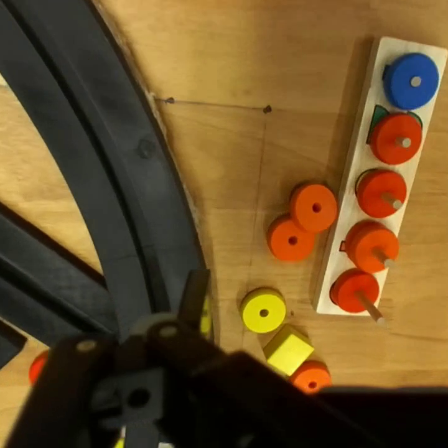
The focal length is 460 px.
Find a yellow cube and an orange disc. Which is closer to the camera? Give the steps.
Yellow cube: at (289, 349), depth ≈ 37.4 cm
Orange disc: at (394, 140), depth ≈ 32.1 cm
Comparison: 32.1 < 37.4
Closer: orange disc
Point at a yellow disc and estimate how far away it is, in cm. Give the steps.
Position in the image: (262, 310)
Endpoints: (241, 316), (284, 304)
Span in pixels = √((284 - 241)² + (316 - 304)²) = 45 px
True span ≈ 3.6 cm
Distance from the camera = focal length · true span / span in pixels = 460 · 3.6 / 45 = 36.8 cm
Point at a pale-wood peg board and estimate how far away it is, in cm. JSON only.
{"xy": [389, 48], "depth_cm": 31.3}
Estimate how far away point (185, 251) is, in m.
0.294
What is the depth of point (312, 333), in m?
0.395
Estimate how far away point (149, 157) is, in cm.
27.5
